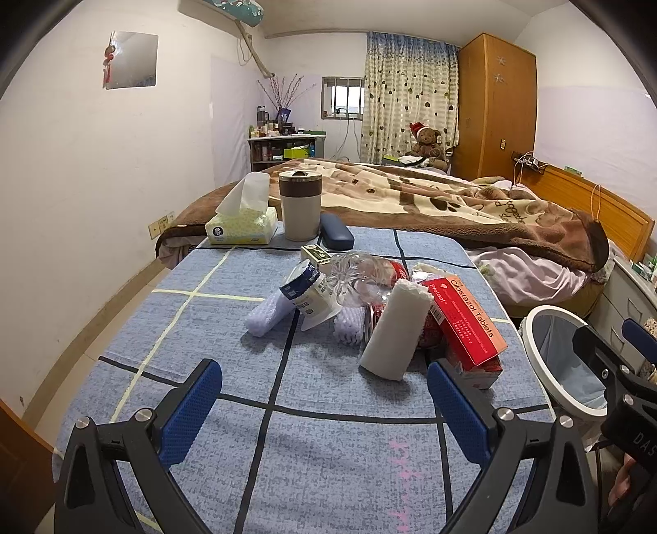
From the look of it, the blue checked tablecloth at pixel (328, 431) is 8 inches from the camera.
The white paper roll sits 9 inches from the camera.
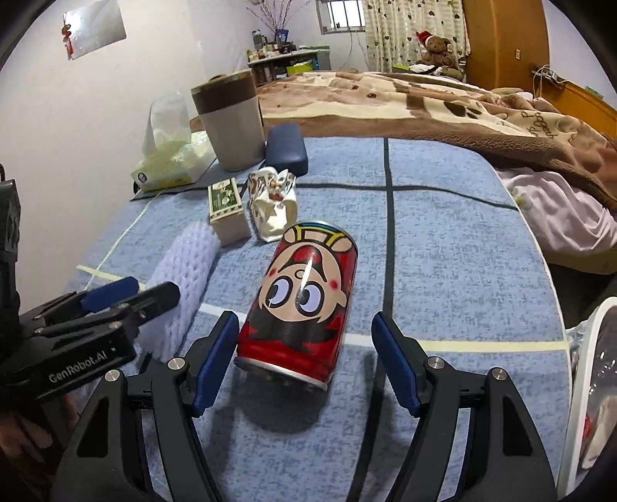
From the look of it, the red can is 4 inches from the camera.
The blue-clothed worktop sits 6 inches from the camera.
